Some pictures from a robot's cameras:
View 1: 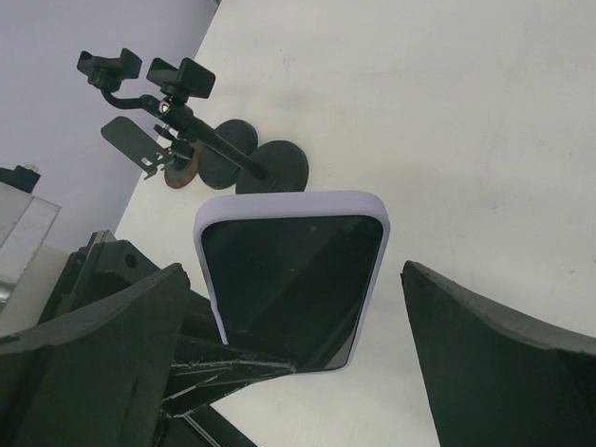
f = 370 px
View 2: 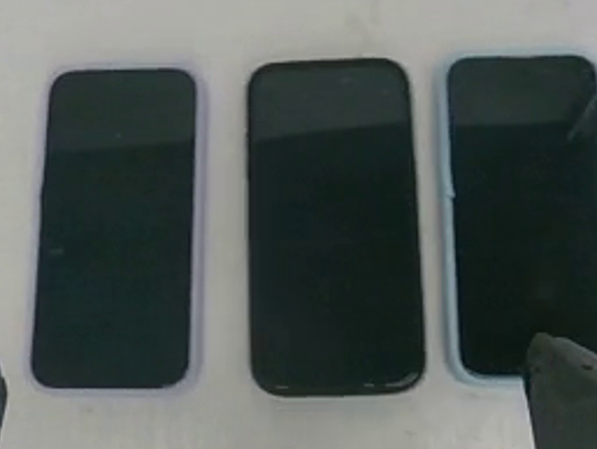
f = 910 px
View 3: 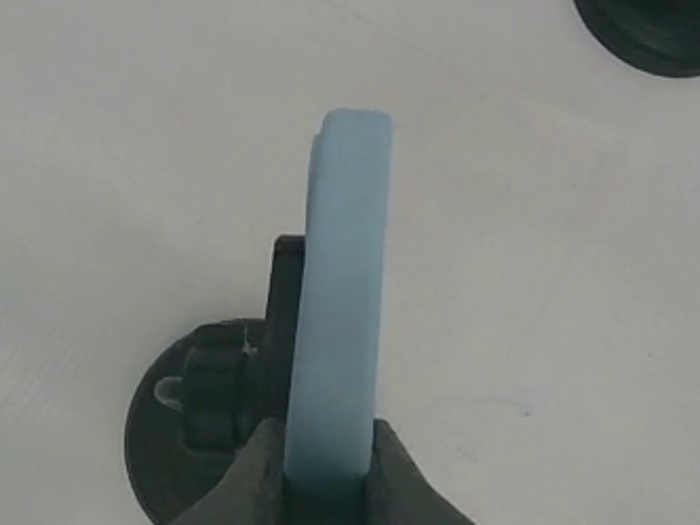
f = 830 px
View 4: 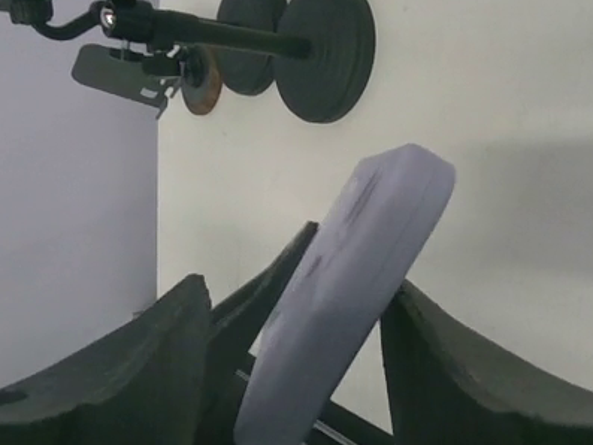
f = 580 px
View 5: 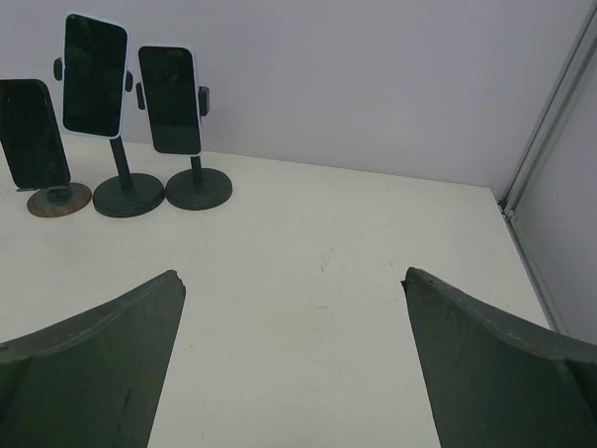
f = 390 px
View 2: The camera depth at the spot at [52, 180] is 41.6cm.
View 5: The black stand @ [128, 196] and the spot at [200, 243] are 16.0cm apart.
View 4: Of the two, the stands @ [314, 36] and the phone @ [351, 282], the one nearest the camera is the phone.
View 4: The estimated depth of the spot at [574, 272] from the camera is 30.7cm.
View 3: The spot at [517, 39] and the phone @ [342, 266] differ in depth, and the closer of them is the phone @ [342, 266].
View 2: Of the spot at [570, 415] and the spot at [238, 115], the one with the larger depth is the spot at [238, 115].
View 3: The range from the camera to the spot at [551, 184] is 43.8cm.
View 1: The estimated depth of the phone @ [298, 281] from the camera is 15.9cm.
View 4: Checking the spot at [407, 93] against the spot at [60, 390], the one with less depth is the spot at [60, 390].
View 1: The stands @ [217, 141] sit 40.3cm from the camera.
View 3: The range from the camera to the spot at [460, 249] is 42.1cm.
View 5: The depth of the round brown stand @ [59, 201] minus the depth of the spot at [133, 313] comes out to 50.1cm.
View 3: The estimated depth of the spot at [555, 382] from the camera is 40.7cm.
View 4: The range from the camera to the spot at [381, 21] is 41.4cm.
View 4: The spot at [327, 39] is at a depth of 43.7cm.
